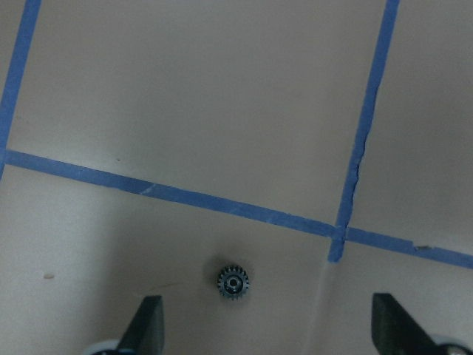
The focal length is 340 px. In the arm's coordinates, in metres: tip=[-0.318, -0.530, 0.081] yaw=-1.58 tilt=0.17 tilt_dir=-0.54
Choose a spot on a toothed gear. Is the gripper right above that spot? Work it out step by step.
Toothed gear: pixel (233, 281)
Where the gripper would land: (247, 263)
Gap right in the image: about -0.011 m
Gap up in the image: about -0.010 m
Image right, in the arm's axes = (cos(yaw), sin(yaw)) = (cos(-1.58), sin(-1.58)) = (-0.009, -1.000)
Image up, in the arm's axes = (-sin(yaw), cos(yaw)) = (1.000, -0.009)
Move = gap right * image right + gap up * image up = -0.011 * (-0.009, -1.000) + (-0.010) * (1.000, -0.009) = (-0.010, 0.011) m
New position = tip + move = (-0.318, -0.530) + (-0.010, 0.011) = (-0.328, -0.519) m
Distance to move = sqrt((-0.010)^2 + 0.011^2) = 0.015 m
Lined up (within 0.02 m)? 0.015 < 0.02, so yes
